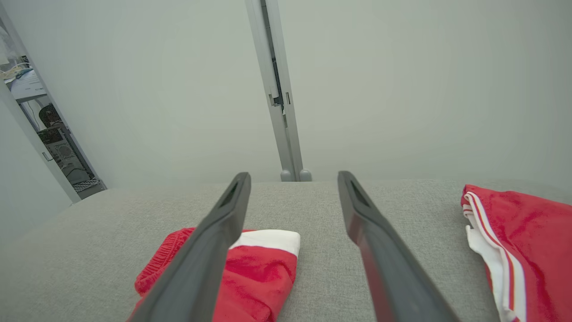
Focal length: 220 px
Input: Quick one: depth of the surface at (x=173, y=201) in centimetres? Answer in JSON.
Output: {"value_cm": 46.2}
Input: Quick one: depth of the surface at (x=376, y=230) in centimetres? Answer in JSON.
Output: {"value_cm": 7.6}
Input: Quick one: depth of the surface at (x=57, y=308) in centimetres? Answer in JSON.
Output: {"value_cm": 26.7}
Input: Quick one: depth of the surface at (x=412, y=146) in centimetres? Answer in JSON.
Output: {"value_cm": 63.1}
Input: Quick one: depth of the surface at (x=480, y=88) in centimetres? Answer in JSON.
Output: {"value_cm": 52.4}
